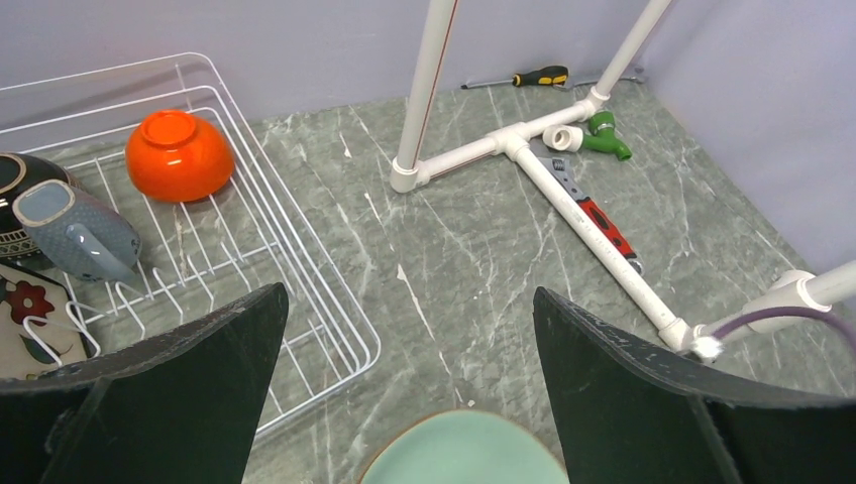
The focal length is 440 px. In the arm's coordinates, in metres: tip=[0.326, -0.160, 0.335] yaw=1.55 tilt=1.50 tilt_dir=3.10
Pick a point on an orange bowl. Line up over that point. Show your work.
Orange bowl: pixel (180, 160)
Where the gripper would land: (352, 454)
Offset right in the image ≈ -0.212 m
Offset up in the image ≈ 0.259 m
Image right, in the arm's axes = (cos(yaw), sin(yaw)) = (cos(1.55), sin(1.55)) = (0.021, 1.000)
Image up, in the arm's axes = (-sin(yaw), cos(yaw)) = (-1.000, 0.021)
Move = offset right · image right + offset up · image up = -0.212 · (0.021, 1.000) + 0.259 · (-1.000, 0.021) = (-0.263, -0.207) m
New position = tip + move = (0.326, -0.160) + (-0.263, -0.207) = (0.063, -0.367) m
Distance to move = √((-0.263)² + (-0.207)²) = 0.335 m
Lined up already (within 0.02 m)? 0.335 ≥ 0.02, so no
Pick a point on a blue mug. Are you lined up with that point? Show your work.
Blue mug: pixel (87, 239)
Where the gripper would land: (352, 454)
Offset right in the image ≈ -0.240 m
Offset up in the image ≈ 0.135 m
Image right, in the arm's axes = (cos(yaw), sin(yaw)) = (cos(1.55), sin(1.55)) = (0.021, 1.000)
Image up, in the arm's axes = (-sin(yaw), cos(yaw)) = (-1.000, 0.021)
Move = offset right · image right + offset up · image up = -0.240 · (0.021, 1.000) + 0.135 · (-1.000, 0.021) = (-0.140, -0.237) m
New position = tip + move = (0.326, -0.160) + (-0.140, -0.237) = (0.186, -0.397) m
Distance to move = √((-0.140)² + (-0.237)²) = 0.275 m
Lined up (within 0.02 m)? 0.275 ≥ 0.02, so no
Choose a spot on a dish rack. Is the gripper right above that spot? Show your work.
Dish rack: pixel (230, 242)
Where the gripper would land: (352, 454)
Offset right in the image ≈ -0.160 m
Offset up in the image ≈ 0.212 m
Image right, in the arm's axes = (cos(yaw), sin(yaw)) = (cos(1.55), sin(1.55)) = (0.021, 1.000)
Image up, in the arm's axes = (-sin(yaw), cos(yaw)) = (-1.000, 0.021)
Move = offset right · image right + offset up · image up = -0.160 · (0.021, 1.000) + 0.212 · (-1.000, 0.021) = (-0.215, -0.156) m
New position = tip + move = (0.326, -0.160) + (-0.215, -0.156) = (0.111, -0.316) m
Distance to move = √((-0.215)² + (-0.156)²) = 0.266 m
Lined up (within 0.02 m)? 0.266 ≥ 0.02, so no
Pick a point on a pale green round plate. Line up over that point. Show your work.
Pale green round plate: pixel (467, 448)
Where the gripper would land: (352, 454)
Offset right in the image ≈ 0.078 m
Offset up in the image ≈ -0.010 m
Image right, in the arm's axes = (cos(yaw), sin(yaw)) = (cos(1.55), sin(1.55)) = (0.021, 1.000)
Image up, in the arm's axes = (-sin(yaw), cos(yaw)) = (-1.000, 0.021)
Move = offset right · image right + offset up · image up = 0.078 · (0.021, 1.000) + (-0.010) · (-1.000, 0.021) = (0.012, 0.078) m
New position = tip + move = (0.326, -0.160) + (0.012, 0.078) = (0.338, -0.082) m
Distance to move = √(0.012² + 0.078²) = 0.079 m
Lined up already (within 0.02 m)? 0.079 ≥ 0.02, so no
